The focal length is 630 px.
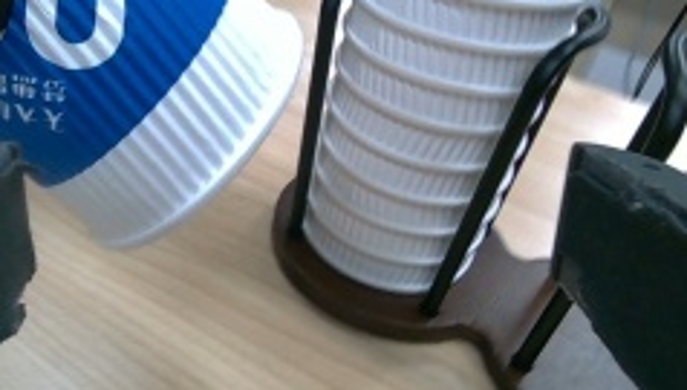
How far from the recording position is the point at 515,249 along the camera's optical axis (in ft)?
1.068

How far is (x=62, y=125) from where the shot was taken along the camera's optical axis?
120mm

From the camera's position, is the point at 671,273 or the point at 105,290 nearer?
the point at 671,273

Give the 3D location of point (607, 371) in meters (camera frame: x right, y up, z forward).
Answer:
(0.097, -0.065, 0.261)

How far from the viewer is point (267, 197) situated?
313 mm

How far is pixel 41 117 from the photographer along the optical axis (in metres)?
0.119

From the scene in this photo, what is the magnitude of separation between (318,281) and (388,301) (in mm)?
29

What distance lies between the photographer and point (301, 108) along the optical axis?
0.388 m

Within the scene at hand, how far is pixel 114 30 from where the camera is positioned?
0.116 meters

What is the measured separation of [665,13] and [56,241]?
1461 millimetres

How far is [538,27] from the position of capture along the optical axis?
0.200m

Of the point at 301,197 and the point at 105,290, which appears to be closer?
the point at 105,290

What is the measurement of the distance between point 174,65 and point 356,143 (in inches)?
4.74

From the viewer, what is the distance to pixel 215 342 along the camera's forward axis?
239mm

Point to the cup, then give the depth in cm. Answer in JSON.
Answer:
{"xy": [93, 39], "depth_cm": 11.4}

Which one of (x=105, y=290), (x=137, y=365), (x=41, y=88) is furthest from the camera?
(x=105, y=290)

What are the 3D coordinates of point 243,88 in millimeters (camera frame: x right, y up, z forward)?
(-21, 23, 132)

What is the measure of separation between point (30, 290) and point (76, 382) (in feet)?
0.155
